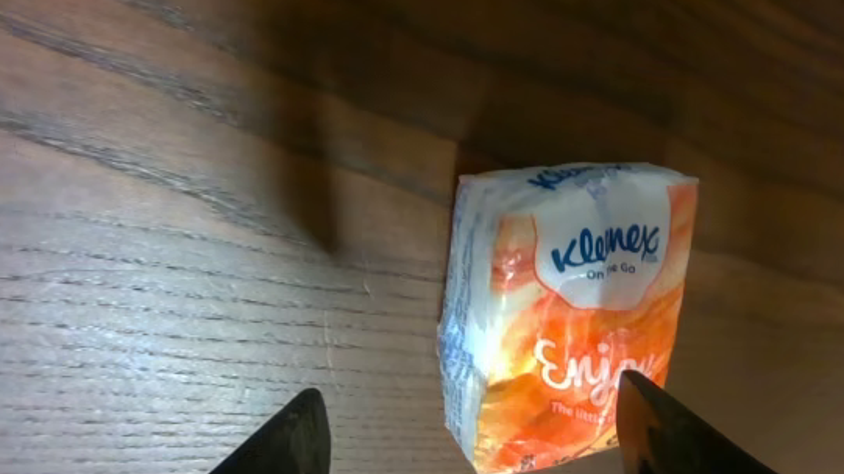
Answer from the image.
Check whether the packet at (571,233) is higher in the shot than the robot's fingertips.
yes
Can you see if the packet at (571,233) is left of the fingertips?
no
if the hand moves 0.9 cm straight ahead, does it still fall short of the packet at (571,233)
yes
